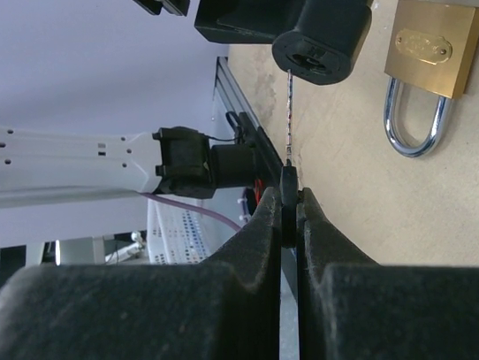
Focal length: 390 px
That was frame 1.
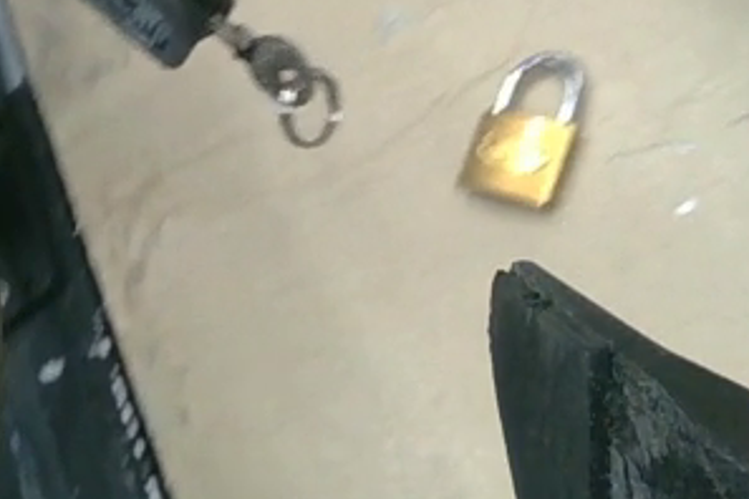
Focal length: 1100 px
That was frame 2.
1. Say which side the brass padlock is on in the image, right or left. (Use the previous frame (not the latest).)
Right
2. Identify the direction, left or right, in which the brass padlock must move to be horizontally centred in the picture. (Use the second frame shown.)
Left
